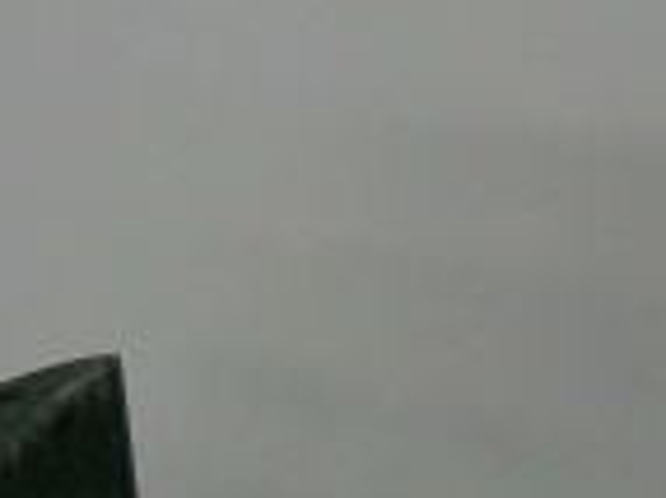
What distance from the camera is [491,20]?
0.563ft

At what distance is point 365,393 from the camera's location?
0.130m

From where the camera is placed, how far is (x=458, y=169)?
15.1cm

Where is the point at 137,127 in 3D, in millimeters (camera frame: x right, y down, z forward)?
(-30, -19, 168)

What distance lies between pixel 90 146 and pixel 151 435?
0.055 meters

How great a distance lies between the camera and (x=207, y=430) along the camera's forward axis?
0.430ft

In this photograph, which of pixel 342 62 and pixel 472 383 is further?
pixel 342 62

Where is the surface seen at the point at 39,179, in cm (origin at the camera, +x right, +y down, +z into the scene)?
(-4.4, -1.0, 16.5)

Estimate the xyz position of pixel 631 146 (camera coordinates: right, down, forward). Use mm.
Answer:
(45, -15, 149)

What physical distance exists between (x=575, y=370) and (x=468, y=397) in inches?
0.56

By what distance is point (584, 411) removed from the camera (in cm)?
12.2

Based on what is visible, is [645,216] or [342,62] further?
[342,62]

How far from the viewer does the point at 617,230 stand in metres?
0.139

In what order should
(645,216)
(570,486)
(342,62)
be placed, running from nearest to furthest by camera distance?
(570,486) < (645,216) < (342,62)

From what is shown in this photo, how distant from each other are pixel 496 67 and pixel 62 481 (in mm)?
107

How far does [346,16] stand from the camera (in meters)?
0.178

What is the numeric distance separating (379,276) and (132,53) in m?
0.066

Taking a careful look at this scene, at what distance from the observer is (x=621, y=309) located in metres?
0.131

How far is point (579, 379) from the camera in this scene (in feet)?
0.411

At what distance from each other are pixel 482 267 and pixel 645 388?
0.095 ft

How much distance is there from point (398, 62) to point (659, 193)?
50 mm

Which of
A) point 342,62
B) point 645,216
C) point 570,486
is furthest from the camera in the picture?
point 342,62
